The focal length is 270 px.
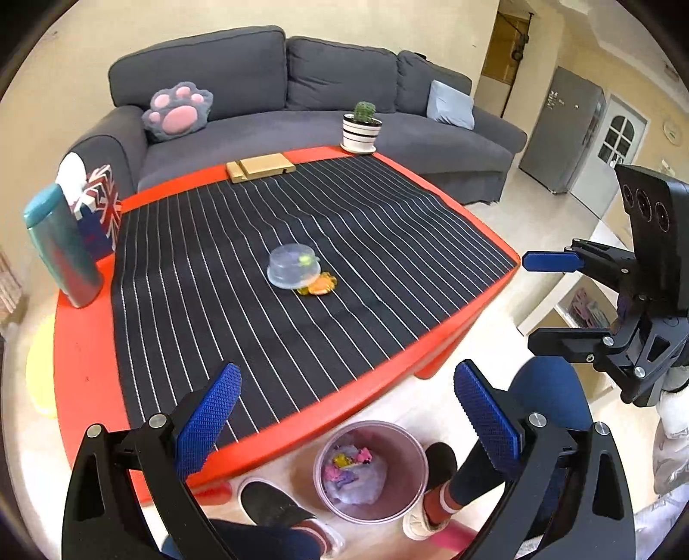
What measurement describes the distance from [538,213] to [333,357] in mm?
2394

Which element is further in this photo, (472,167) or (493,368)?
(472,167)

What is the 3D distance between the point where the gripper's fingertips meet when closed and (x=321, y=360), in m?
0.117

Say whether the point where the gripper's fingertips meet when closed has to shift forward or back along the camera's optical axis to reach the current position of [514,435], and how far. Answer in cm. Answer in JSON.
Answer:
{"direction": "back", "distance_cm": 7.1}

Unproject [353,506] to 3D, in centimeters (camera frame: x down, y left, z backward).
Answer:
(48.6, -1.5, -45.4)

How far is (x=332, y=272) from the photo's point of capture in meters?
0.316

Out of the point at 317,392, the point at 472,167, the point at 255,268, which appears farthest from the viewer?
the point at 472,167

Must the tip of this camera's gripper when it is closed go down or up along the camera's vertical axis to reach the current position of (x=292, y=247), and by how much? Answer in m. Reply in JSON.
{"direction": "up", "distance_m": 0.085}

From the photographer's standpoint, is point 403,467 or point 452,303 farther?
point 403,467

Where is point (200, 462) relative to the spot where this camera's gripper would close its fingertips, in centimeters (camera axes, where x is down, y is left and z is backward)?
(2.2, 4.9, 6.5)

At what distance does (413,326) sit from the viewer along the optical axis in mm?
281

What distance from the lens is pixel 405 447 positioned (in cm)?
46.2

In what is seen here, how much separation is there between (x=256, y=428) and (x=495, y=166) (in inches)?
68.53

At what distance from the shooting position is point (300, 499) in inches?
18.89

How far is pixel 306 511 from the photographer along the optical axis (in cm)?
42.1

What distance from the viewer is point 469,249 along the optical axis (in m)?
0.397

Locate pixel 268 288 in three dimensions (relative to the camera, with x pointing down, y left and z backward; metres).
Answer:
(-0.004, 0.088, -0.287)

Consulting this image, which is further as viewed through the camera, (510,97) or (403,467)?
(510,97)

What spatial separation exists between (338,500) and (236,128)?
1165 mm

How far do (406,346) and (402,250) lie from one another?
0.153m

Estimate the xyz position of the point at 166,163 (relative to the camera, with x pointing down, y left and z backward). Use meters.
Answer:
(-0.360, 0.509, -0.551)

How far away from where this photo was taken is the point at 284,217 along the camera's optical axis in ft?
1.203

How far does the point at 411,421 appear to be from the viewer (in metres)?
0.654

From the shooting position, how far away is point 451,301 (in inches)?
12.38

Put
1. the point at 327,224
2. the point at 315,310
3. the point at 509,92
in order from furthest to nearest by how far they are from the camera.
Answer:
the point at 509,92
the point at 327,224
the point at 315,310

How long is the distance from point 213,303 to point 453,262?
32.5cm

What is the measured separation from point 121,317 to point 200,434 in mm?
262
